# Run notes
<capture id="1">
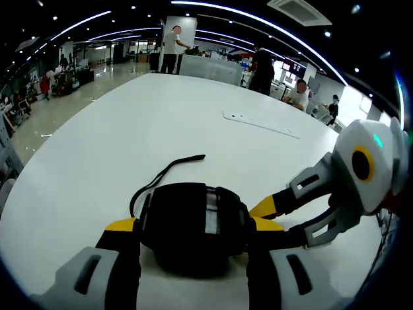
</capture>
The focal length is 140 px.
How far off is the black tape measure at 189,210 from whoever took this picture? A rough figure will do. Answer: Roughly 3 inches
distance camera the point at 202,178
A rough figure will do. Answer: Roughly 8 inches
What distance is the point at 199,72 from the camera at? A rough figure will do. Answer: Roughly 35 inches
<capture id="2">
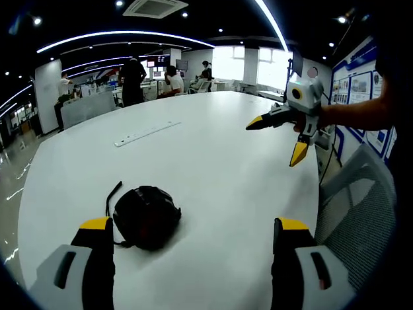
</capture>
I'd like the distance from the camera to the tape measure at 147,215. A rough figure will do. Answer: Roughly 6 inches
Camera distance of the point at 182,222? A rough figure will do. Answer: Roughly 8 inches
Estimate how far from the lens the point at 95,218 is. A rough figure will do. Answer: Roughly 7 inches
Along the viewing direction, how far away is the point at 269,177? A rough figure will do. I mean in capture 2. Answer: Roughly 13 inches
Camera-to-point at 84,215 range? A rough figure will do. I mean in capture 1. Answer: Roughly 5 inches
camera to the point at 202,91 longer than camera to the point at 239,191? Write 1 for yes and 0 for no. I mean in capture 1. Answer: 1
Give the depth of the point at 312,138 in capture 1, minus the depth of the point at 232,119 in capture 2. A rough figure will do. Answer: -8 inches
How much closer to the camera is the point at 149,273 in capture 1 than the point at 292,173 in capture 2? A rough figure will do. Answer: 10 inches
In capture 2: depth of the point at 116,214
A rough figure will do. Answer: Roughly 5 inches
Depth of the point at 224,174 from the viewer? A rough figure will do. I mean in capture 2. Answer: Roughly 13 inches
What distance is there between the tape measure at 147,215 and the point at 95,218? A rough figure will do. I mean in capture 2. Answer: Roughly 6 inches
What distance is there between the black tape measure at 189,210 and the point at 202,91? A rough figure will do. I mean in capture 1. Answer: Roughly 23 inches
